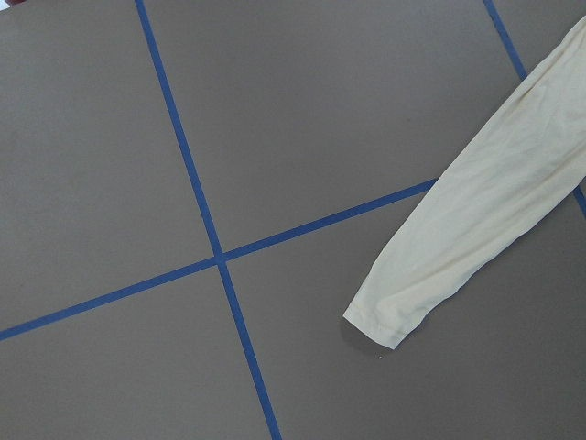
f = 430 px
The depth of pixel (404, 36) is 51.2 centimetres.
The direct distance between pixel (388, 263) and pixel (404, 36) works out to 27.4 centimetres.
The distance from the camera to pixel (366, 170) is 49.0 centimetres.
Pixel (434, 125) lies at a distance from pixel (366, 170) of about 9.5 centimetres.
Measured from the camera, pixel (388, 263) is 46.5 centimetres away.
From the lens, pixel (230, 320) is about 47.2 centimetres away.
